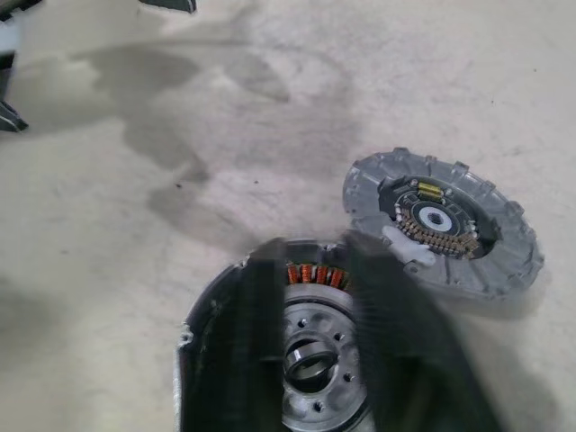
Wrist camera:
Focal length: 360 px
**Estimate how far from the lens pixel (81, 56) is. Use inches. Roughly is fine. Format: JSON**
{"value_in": 10}

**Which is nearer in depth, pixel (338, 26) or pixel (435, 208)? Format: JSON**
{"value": "pixel (435, 208)"}

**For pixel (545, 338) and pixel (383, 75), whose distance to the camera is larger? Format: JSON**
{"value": "pixel (383, 75)"}

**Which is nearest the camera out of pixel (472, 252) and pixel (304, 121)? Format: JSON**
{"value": "pixel (472, 252)"}

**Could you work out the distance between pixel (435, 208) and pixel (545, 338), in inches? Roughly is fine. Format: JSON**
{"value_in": 3}

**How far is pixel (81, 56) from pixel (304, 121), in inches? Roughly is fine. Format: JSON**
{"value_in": 7}

